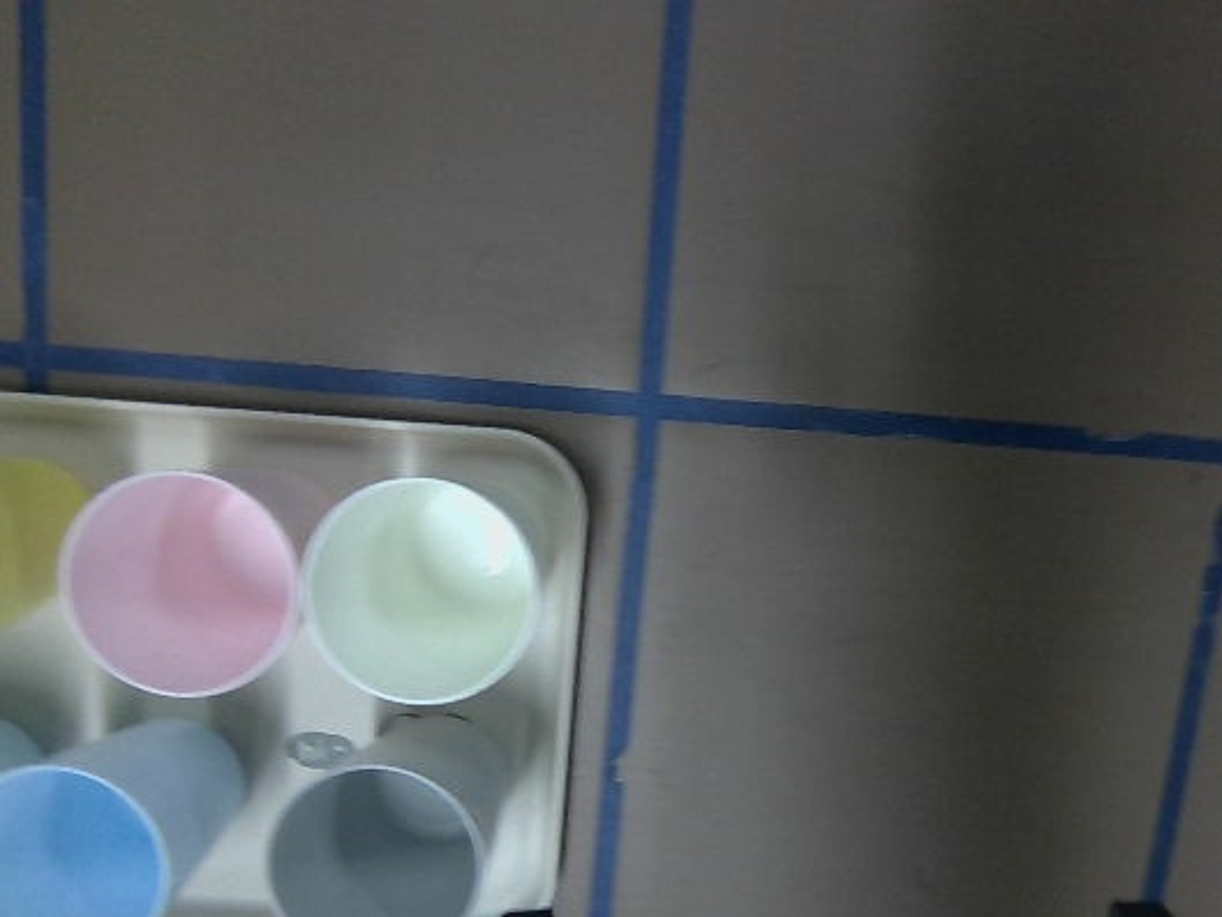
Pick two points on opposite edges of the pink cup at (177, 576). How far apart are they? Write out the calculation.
Real size: about 7.8 cm
Opposite edges: (177, 472), (177, 696)
Size in the image = 696 - 472 = 224 px
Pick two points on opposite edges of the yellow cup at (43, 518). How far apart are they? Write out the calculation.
Real size: about 5.4 cm
Opposite edges: (43, 463), (43, 601)
Size in the image = 601 - 463 = 138 px
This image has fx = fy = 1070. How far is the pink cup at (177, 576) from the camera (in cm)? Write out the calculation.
Depth = focal length * real size / size in the image = 1070 * 7.8 / 224 = 37.3 cm
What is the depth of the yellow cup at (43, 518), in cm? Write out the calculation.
Depth = focal length * real size / size in the image = 1070 * 5.4 / 138 = 41.9 cm
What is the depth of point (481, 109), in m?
0.406
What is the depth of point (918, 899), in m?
0.471
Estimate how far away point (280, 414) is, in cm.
42.3
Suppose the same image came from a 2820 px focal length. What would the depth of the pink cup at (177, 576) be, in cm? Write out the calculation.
Depth = focal length * real size / size in the image = 2820 * 7.8 / 224 = 98.2 cm
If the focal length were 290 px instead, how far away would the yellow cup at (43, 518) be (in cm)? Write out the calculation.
Depth = focal length * real size / size in the image = 290 * 5.4 / 138 = 11.3 cm
